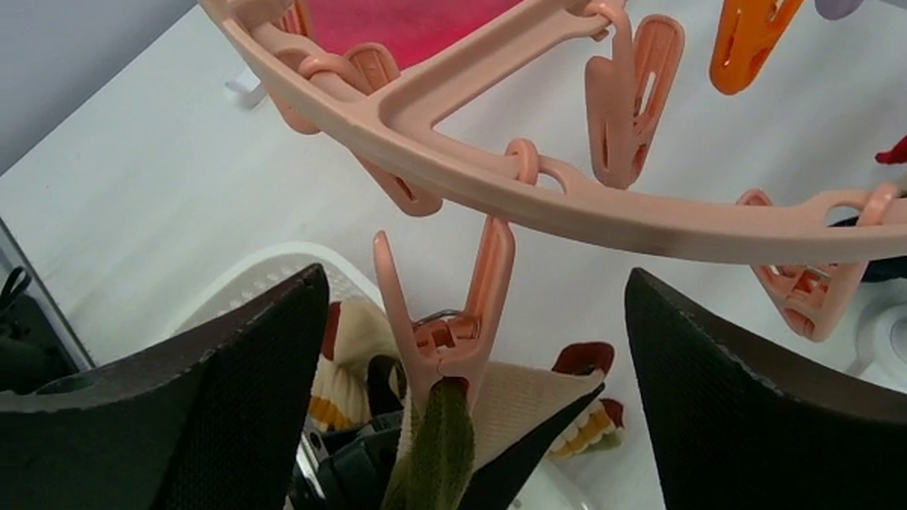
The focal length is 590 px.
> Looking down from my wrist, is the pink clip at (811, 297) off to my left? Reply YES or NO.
NO.
